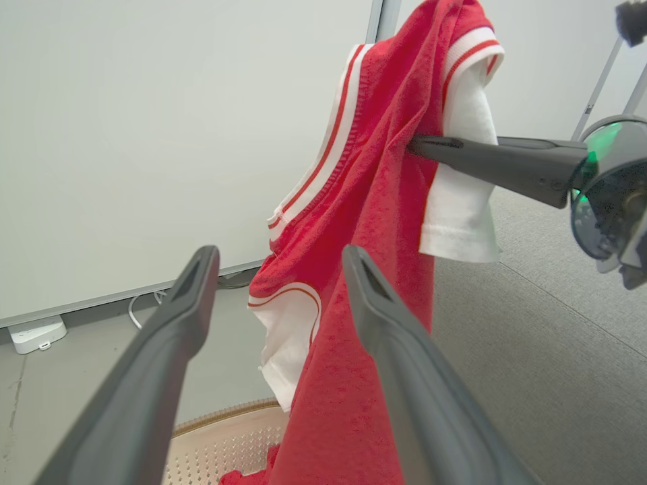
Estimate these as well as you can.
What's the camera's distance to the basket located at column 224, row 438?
16.9 inches
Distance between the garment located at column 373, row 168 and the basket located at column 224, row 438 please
16.4 inches
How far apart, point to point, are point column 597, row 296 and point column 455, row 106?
14.8 inches
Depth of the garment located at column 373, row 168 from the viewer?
7.7 inches
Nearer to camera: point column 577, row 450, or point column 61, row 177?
point column 577, row 450
